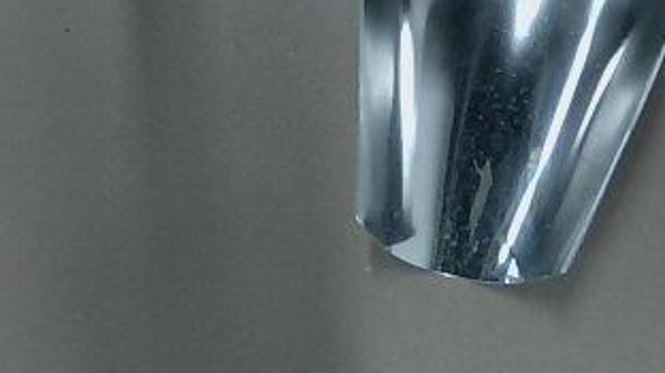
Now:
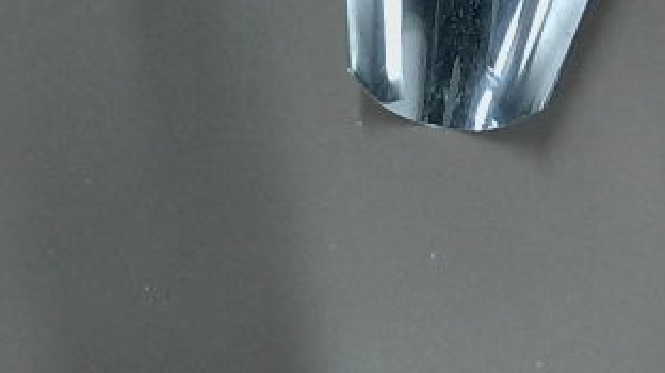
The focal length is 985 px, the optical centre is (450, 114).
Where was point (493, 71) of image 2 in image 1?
[514, 220]
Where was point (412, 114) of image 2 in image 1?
[424, 261]
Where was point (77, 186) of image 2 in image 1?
[67, 319]
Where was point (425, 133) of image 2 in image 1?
[438, 283]
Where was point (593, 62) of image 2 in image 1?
[622, 213]
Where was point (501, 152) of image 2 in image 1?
[520, 307]
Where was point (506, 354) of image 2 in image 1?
out of view
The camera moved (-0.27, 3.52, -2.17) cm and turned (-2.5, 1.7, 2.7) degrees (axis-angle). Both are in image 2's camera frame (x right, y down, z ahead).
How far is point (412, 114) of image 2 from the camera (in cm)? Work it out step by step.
Same point in image 1: (424, 261)
Lens distortion: small
Without the rotation = (424, 261) rotated by (2.5, -1.7, -2.7) degrees = (401, 219)
Parallax in y = 219 - 114 = 105 px
Pixels from centre = 219 - 114 = 105 px
Depth = (focal length * move down - pixels from centre * move ahead) / parallax = (985 * 3.52 - 105 * (-2.17)) / 105 = (3467.2 - (-227.85)) / 105 = 3695.05 / 105 = 35.2 cm
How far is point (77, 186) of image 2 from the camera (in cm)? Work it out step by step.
Same point in image 1: (67, 319)
Lens distortion: small
Without the rotation = (67, 319) rotated by (2.5, -1.7, -2.7) degrees = (46, 295)
Parallax in y = 295 - 186 = 109 px
Pixels from centre = 295 - 114 = 181 px
Depth = (focal length * move down - pixels from centre * move ahead) / parallax = (985 * 3.52 - 181 * (-2.17)) / 109 = (3467.2 - (-392.77)) / 109 = 3859.97 / 109 = 35.4 cm
